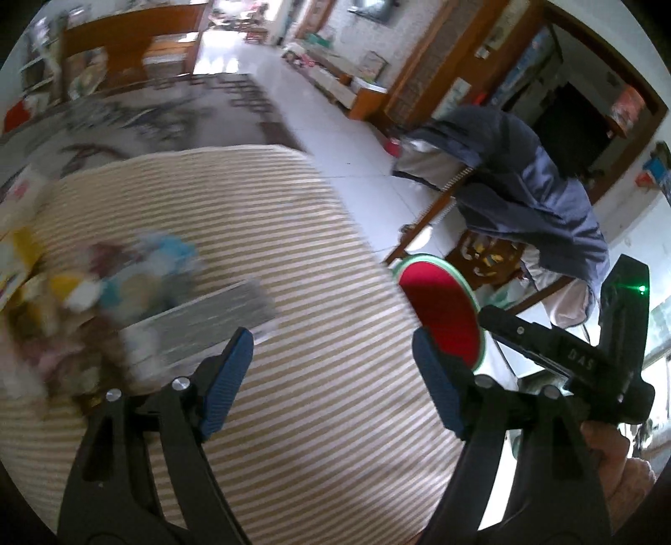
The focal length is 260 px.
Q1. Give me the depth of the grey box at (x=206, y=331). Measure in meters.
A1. roughly 0.150 m

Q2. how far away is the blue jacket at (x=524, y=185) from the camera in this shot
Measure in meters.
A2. roughly 0.419 m

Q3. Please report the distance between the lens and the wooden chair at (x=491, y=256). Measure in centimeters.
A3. roughly 58.1 cm

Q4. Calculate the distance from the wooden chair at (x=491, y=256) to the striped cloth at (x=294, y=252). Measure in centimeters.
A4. roughly 54.6 cm

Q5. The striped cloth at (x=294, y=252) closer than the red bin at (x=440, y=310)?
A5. yes

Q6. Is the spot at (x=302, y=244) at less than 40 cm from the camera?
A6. yes

